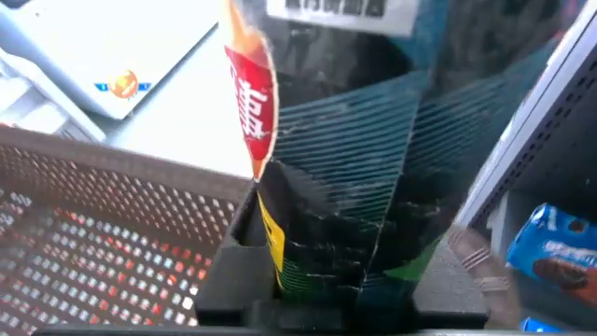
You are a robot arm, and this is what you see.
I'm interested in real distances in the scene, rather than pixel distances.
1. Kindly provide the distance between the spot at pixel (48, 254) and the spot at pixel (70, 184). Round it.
3 inches
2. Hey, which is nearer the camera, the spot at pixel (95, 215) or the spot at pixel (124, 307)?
the spot at pixel (124, 307)
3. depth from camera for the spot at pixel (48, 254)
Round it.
11 inches
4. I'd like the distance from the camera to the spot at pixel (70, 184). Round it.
10 inches
